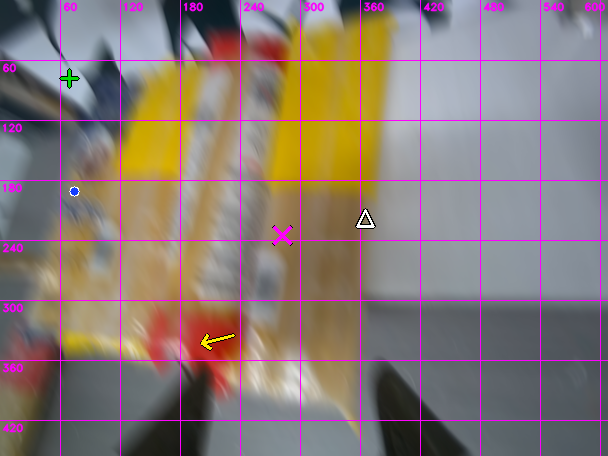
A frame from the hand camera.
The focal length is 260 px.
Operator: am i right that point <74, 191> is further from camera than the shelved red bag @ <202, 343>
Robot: Yes
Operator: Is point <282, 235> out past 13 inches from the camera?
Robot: No
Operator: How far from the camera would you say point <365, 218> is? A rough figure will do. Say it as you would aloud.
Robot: Six inches
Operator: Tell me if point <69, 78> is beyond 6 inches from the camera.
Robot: Yes
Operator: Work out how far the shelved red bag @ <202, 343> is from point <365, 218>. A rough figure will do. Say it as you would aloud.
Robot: Five inches
